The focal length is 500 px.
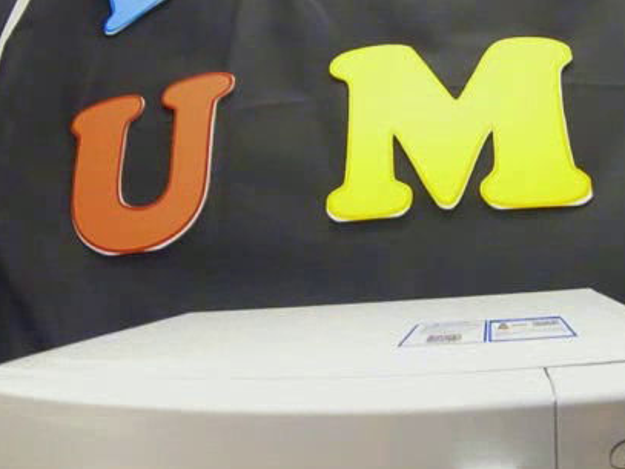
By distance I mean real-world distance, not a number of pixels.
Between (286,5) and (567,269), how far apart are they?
2.060 ft

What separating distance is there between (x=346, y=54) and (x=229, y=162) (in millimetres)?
237

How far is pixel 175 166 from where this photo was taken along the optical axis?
2.364 feet

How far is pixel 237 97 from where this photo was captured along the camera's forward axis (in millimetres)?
715

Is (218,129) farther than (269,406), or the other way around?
(218,129)

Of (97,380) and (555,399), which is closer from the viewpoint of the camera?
(555,399)

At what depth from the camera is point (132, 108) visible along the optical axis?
755mm

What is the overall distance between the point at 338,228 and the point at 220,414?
49.5 centimetres

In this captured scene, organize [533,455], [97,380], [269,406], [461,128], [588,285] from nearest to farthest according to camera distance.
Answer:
1. [533,455]
2. [269,406]
3. [97,380]
4. [588,285]
5. [461,128]

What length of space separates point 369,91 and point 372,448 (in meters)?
0.602

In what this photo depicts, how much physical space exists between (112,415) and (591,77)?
2.261ft

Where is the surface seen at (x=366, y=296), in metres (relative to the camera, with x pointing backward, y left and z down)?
(-0.629, -0.069, 0.090)

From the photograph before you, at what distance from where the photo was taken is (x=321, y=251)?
2.141 feet

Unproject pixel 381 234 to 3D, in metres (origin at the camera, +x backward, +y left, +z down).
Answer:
(-0.633, -0.089, 0.000)

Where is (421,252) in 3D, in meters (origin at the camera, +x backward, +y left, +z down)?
(-0.616, -0.139, 0.026)

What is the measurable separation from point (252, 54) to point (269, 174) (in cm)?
22.7

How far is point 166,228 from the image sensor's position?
71.1 cm

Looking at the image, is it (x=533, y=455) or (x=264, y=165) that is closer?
(x=533, y=455)

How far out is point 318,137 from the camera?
0.674m

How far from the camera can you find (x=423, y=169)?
62.9 cm

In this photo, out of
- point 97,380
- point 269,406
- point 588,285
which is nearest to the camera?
point 269,406

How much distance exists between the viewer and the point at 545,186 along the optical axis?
1.902 feet

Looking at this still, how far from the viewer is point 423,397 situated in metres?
0.145
